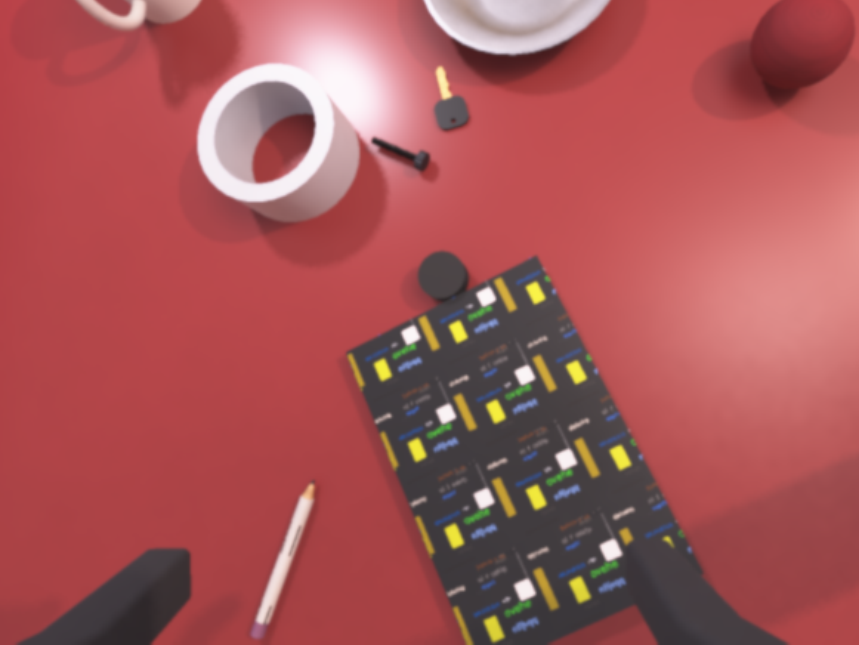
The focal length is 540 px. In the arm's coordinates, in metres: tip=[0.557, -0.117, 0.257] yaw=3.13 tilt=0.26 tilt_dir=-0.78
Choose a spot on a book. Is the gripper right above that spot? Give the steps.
Book: at (513, 460)
Going straight down, the gripper lands at: (513, 445)
Offset right in the picture ≈ 0.000 m
Offset up in the picture ≈ -0.009 m
Picture right, in the arm's axes = (cos(yaw), sin(yaw)) = (cos(3.13), sin(3.13)) = (-1.000, 0.012)
Picture up, in the arm's axes = (-sin(yaw), cos(yaw)) = (-0.012, -1.000)
Move = offset right · picture right + offset up · picture up = 0.000 · (-1.000, 0.012) + (-0.009) · (-0.012, -1.000) = (0.000, 0.009) m
Goal = tip + move = (0.557, -0.117) + (0.000, 0.009) = (0.557, -0.108) m
Distance to move = √(0.000² + 0.009²) = 0.009 m
Lined up (within 0.02 m)? 0.009 < 0.02, so yes
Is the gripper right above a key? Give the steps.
Key: at (450, 107)
Going straight down, the gripper lands at: (513, 445)
Offset right in the picture ≈ -0.042 m
Offset up in the picture ≈ 0.242 m
Picture right, in the arm's axes = (cos(yaw), sin(yaw)) = (cos(3.13), sin(3.13)) = (-1.000, 0.012)
Picture up, in the arm's axes = (-sin(yaw), cos(yaw)) = (-0.012, -1.000)
Move = offset right · picture right + offset up · picture up = -0.042 · (-1.000, 0.012) + 0.242 · (-0.012, -1.000) = (0.039, -0.243) m
Goal = tip + move = (0.557, -0.117) + (0.039, -0.243) = (0.596, -0.360) m
Distance to move = √(0.039² + (-0.243)²) = 0.246 m
Lined up (within 0.02 m)? 0.246 ≥ 0.02, so no
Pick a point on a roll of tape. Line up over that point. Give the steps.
Roll of tape: at (249, 123)
Going straight down, the gripper lands at: (513, 445)
Offset right in the picture ≈ -0.194 m
Offset up in the picture ≈ 0.235 m
Picture right, in the arm's axes = (cos(yaw), sin(yaw)) = (cos(3.13), sin(3.13)) = (-1.000, 0.012)
Picture up, in the arm's axes = (-sin(yaw), cos(yaw)) = (-0.012, -1.000)
Move = offset right · picture right + offset up · picture up = -0.194 · (-1.000, 0.012) + 0.235 · (-0.012, -1.000) = (0.191, -0.237) m
Goal = tip + move = (0.557, -0.117) + (0.191, -0.237) = (0.748, -0.354) m
Distance to move = √(0.191² + (-0.237)²) = 0.304 m
Already lined up (within 0.02 m)? 0.304 ≥ 0.02, so no
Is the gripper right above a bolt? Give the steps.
Bolt: at (417, 159)
Going straight down, the gripper lands at: (513, 445)
Offset right in the picture ≈ -0.063 m
Offset up in the picture ≈ 0.197 m
Picture right, in the arm's axes = (cos(yaw), sin(yaw)) = (cos(3.13), sin(3.13)) = (-1.000, 0.012)
Picture up, in the arm's axes = (-sin(yaw), cos(yaw)) = (-0.012, -1.000)
Move = offset right · picture right + offset up · picture up = -0.063 · (-1.000, 0.012) + 0.197 · (-0.012, -1.000) = (0.061, -0.198) m
Goal = tip + move = (0.557, -0.117) + (0.061, -0.198) = (0.618, -0.315) m
Distance to move = √(0.061² + (-0.198)²) = 0.207 m
Lined up (within 0.02 m)? 0.207 ≥ 0.02, so no
